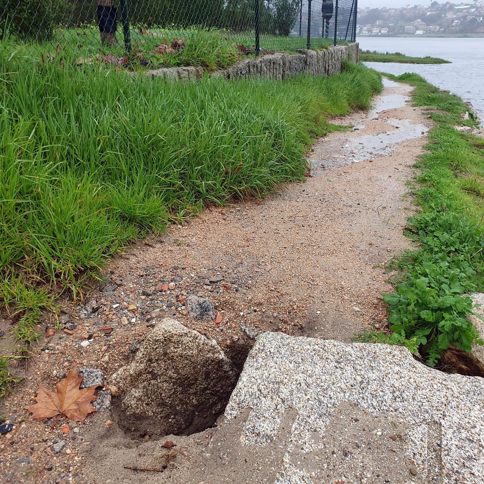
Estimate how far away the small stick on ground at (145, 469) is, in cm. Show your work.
Edge pixels: (124, 467), (163, 470)
True span: about 15.5 cm
Span in the image = sqrt((163 - 124)^2 + (470 - 467)^2) = 39 px
Focal length: about 420 px
Depth = focal length * true span / span in the image = 420 * 15.5 / 39 = 166.9 cm
